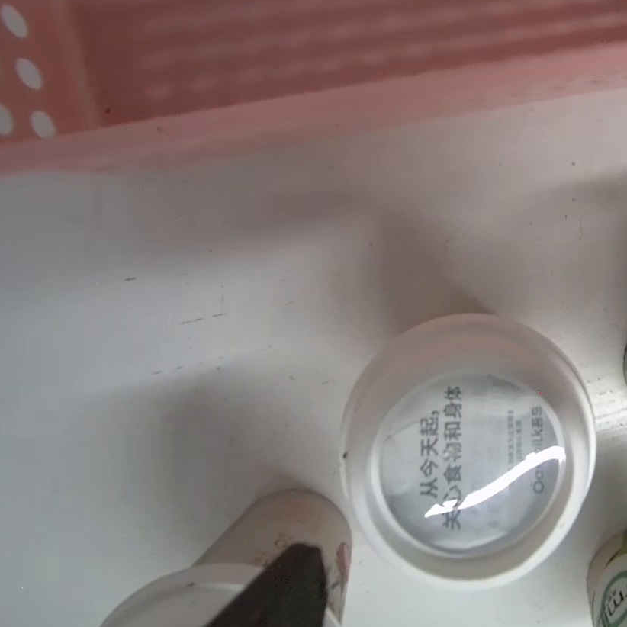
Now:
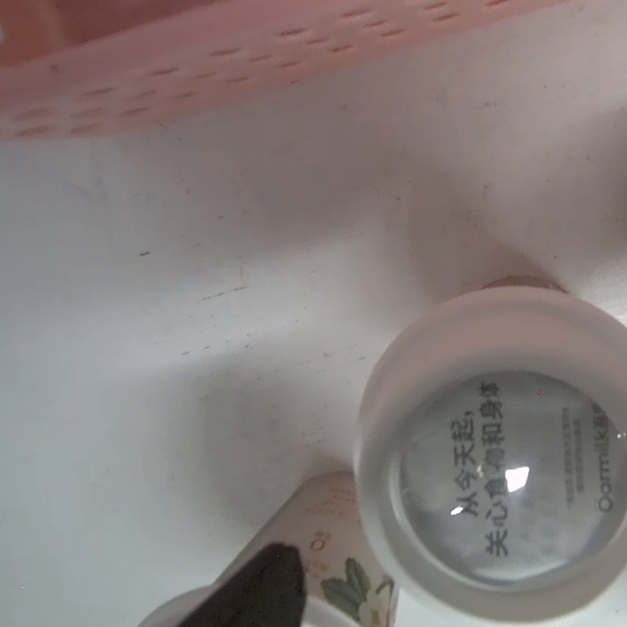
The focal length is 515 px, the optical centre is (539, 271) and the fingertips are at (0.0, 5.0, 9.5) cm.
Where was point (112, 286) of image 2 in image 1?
[94, 306]
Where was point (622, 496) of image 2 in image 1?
[551, 479]
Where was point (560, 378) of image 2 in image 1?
[512, 382]
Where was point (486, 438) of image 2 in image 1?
[447, 433]
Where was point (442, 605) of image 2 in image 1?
[406, 570]
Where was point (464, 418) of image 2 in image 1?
[431, 416]
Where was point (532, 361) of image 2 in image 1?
[490, 369]
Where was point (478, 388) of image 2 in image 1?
[445, 392]
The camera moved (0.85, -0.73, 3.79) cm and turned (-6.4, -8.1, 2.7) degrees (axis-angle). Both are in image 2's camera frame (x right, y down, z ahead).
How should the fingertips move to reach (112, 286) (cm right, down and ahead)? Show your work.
Same point in image 1: (94, 306)
Lens distortion: small
Corrected for the turn = (94, 306) rotated by (6.4, 8.1, -2.7) degrees = (210, 265)
Disparity in x = 210 - 112 = 98 px
Pixels from centre = 210 - 539 = -329 px
Depth = (focal length * move right - pixels from centre * move ahead) / disparity = (515 * 0.85 - (-329) * 3.79) / 98 = (437.75 - (-1246.91)) / 98 = 1684.66 / 98 = 17.2 cm
Right of the camera = (x - centre x) * depth / focal length = (112 - 539) * 17.2 / 515 = -14.3 cm
Down from the camera = (y - centre y) * depth / focal length = (286 - 271) * 17.2 / 515 = 0.5 cm
Offset = (right, down, depth) - fingertips = (-14.3, 0.5, 17.2) - (0.0, 5.0, 9.5) = (-14.3, -4.5, 7.7) cm
If I closed now, would that point be between the fingertips? no
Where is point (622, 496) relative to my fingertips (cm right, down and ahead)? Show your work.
Same point in image 1: (551, 479)
Lens distortion: small
Corrected for the turn = (551, 479) rotated by (6.4, 8.1, -2.7) degrees = (631, 415)
Disparity in y = 415 - 496 = -81 px
Pixels from centre = 415 - 271 = 144 px
Depth = (focal length * move down - pixels from centre * move ahead) / disparity = (515 * (-0.73) - 144 * 3.79) / (-81) = (-375.95 - 545.76) / (-81) = -921.71 / (-81) = 11.4 cm
Right of the camera ≈ 1.8 cm
Down from the camera ≈ 4.7 cm
Offset = (right, down, depth) - fingertips = (1.8, 4.7, 11.4) - (0.0, 5.0, 9.5) = (1.8, -0.3, 1.9) cm
If I closed now, would that point be between the fingertips? no
